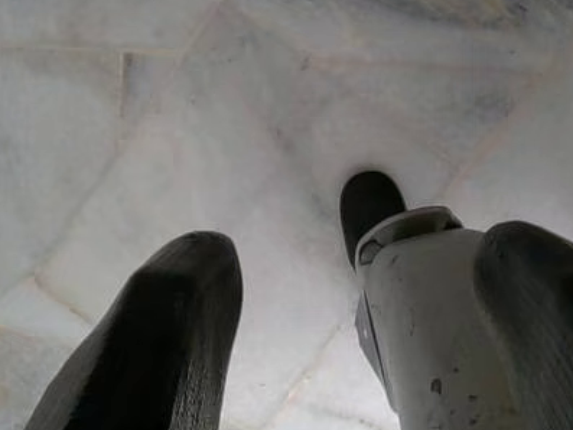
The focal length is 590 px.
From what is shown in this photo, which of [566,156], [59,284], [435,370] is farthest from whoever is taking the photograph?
[59,284]

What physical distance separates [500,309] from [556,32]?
2.023 feet

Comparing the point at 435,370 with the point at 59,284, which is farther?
the point at 59,284

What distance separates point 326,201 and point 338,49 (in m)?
0.166

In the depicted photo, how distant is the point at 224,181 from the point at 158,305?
0.598 m

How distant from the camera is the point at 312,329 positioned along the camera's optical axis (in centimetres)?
67.2

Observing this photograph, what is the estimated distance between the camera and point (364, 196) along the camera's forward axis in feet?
2.064

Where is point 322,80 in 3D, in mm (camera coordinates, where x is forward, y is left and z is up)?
(644, -40, 148)

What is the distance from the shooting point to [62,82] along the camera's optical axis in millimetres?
677

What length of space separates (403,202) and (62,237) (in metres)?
0.392

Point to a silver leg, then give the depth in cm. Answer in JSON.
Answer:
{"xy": [455, 397], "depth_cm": 14.0}

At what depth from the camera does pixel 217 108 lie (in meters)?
0.659

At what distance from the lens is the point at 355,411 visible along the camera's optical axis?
2.219ft

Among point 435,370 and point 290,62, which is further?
point 290,62

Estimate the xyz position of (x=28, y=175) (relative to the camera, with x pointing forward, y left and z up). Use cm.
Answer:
(69.3, 29.7, 4.6)

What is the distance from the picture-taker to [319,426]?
684 millimetres

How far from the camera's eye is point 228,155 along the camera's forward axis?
662 millimetres

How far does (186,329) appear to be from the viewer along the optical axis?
0.227 ft
